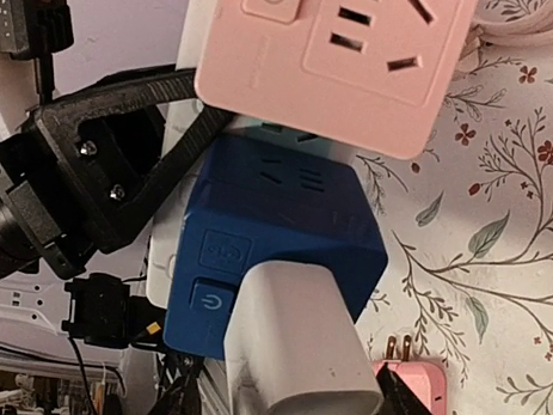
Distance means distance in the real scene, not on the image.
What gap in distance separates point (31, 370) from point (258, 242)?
0.774 meters

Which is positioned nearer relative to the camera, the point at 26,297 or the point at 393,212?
the point at 393,212

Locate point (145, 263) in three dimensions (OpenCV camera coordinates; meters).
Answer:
(-0.238, 0.103, 0.710)

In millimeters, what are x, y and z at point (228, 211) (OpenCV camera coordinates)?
(-13, 1, 107)

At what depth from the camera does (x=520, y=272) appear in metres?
0.185

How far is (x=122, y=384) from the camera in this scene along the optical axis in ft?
2.296

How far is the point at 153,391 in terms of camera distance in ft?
1.843

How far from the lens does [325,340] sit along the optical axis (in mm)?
87

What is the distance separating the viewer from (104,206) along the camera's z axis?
5.94 inches

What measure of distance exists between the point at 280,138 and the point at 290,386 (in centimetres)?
9.7

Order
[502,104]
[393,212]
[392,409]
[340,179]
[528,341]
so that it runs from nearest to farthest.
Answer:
[392,409], [340,179], [528,341], [502,104], [393,212]

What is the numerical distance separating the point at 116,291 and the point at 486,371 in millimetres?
411

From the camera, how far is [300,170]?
0.449 feet

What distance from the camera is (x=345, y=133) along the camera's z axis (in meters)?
0.095

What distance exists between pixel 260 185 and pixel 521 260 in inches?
5.98

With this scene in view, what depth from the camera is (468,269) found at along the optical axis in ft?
0.698

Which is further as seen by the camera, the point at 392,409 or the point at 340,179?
the point at 340,179

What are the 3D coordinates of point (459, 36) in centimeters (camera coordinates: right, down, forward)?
(4.2, -3.9, 8.2)

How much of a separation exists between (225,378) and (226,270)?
1.110ft

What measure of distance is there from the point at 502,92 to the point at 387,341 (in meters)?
0.170

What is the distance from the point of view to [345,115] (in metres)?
0.093

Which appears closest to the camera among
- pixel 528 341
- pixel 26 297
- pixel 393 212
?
pixel 528 341

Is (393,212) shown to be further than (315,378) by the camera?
Yes
